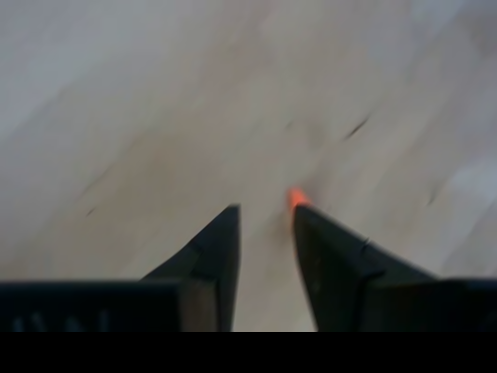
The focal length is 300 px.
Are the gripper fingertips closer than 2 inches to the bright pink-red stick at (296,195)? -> No
